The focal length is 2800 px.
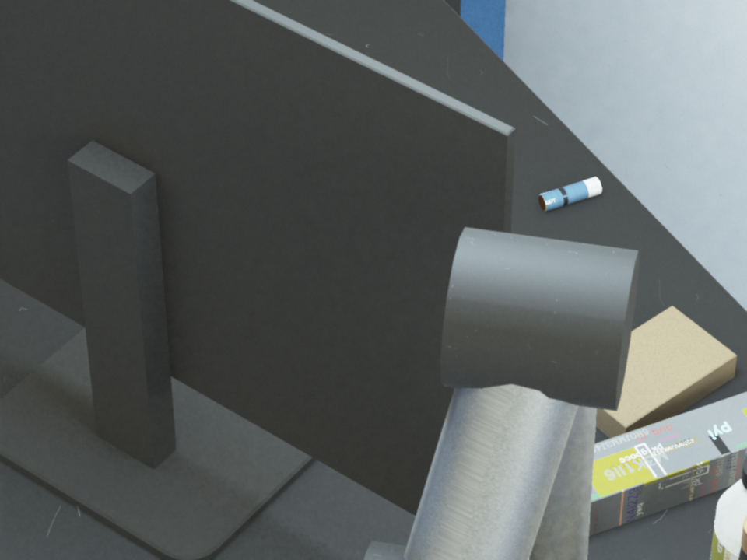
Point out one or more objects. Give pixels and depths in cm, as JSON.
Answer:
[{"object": "box", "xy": [667, 372], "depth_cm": 206.9}]

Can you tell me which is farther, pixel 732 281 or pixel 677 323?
pixel 732 281

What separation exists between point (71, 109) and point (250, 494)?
0.321 meters

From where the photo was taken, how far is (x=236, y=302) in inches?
73.93

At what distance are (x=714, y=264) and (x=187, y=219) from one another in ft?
3.750

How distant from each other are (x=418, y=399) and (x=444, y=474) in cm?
28.2

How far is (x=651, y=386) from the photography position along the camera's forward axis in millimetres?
2059

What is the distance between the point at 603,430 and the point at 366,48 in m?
0.475

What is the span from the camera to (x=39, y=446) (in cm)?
203.8

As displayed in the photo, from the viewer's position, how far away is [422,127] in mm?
1646

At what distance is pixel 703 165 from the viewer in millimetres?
2842

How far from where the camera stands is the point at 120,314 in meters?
1.927

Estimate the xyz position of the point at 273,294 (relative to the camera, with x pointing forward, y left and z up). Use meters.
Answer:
(1.845, 0.066, -0.009)

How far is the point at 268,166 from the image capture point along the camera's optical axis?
1.766m

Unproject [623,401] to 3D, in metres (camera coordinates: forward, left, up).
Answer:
(2.048, -0.183, -0.089)

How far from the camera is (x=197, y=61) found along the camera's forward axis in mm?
1749

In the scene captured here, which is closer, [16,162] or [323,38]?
[323,38]
